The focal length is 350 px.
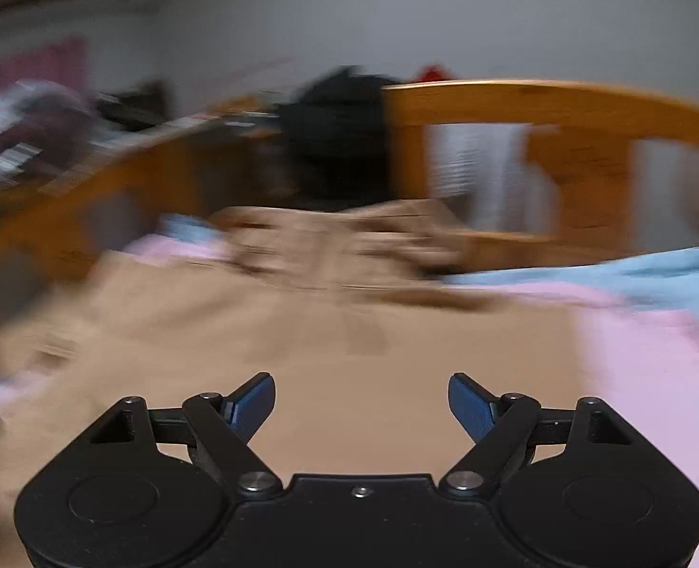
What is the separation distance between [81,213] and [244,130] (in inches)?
20.23

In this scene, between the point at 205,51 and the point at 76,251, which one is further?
the point at 205,51

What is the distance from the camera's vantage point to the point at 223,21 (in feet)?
7.03

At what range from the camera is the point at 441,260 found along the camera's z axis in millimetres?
398

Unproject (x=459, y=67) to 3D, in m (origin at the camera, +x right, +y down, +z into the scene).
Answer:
(0.611, -1.229, 1.660)

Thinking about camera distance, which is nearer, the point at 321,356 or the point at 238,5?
the point at 321,356

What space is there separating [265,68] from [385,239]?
8.026ft

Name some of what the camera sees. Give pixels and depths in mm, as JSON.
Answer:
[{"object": "blue blanket", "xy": [642, 275], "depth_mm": 306}]

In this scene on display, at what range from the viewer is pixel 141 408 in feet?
0.26

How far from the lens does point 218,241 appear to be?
51.5 cm

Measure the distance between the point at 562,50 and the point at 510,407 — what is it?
2.08 meters

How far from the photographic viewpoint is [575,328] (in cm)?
28.9

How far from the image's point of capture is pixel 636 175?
0.982 ft

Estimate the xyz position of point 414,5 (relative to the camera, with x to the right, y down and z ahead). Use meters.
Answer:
(0.360, -1.630, 1.570)

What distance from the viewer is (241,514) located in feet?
0.15

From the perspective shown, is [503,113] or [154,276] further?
[154,276]

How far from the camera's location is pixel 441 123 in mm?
401

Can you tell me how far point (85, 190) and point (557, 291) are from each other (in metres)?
0.78
